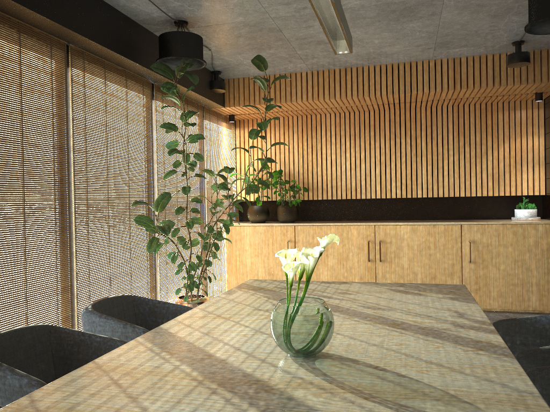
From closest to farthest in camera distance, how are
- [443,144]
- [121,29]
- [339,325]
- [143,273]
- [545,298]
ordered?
1. [339,325]
2. [121,29]
3. [143,273]
4. [545,298]
5. [443,144]

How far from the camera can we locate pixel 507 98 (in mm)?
6996

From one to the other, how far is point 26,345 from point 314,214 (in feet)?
19.5

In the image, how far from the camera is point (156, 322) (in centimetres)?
366

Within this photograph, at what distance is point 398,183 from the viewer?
301 inches

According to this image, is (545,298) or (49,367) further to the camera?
(545,298)

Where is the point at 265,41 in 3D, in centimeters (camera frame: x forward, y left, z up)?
(555, 11, 192)

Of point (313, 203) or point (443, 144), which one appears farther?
point (313, 203)

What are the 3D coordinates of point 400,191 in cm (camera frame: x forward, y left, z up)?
(784, -207, 24)

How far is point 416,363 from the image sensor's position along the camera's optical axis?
6.60 feet

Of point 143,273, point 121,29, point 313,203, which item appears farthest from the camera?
point 313,203

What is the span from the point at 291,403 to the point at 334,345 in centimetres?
68

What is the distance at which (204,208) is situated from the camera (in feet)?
23.2

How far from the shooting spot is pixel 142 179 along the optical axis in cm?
565

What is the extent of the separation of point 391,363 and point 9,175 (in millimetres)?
3069

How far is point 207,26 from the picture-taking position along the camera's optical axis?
504 cm

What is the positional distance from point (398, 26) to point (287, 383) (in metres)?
4.43

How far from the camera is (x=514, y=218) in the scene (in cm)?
701

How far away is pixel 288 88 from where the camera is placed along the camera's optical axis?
6950mm

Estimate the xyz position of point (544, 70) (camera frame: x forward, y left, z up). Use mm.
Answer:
(6063, -3429, 1726)

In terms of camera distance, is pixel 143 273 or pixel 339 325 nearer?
pixel 339 325

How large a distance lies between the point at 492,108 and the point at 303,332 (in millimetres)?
6508

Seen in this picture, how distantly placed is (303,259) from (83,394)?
105 centimetres
